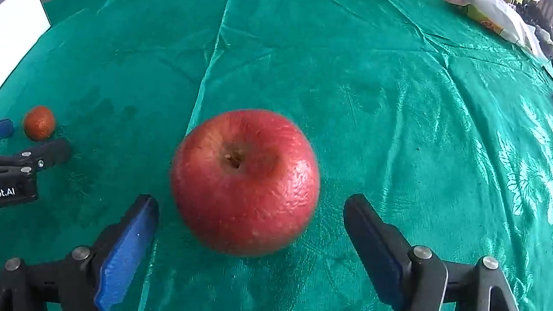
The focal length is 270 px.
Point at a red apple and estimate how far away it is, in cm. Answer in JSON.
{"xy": [245, 181], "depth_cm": 9.1}
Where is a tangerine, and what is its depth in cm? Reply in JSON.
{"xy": [38, 122], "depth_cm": 17.1}
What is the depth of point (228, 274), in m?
0.12
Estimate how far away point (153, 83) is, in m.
0.22
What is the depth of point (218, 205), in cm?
8.7
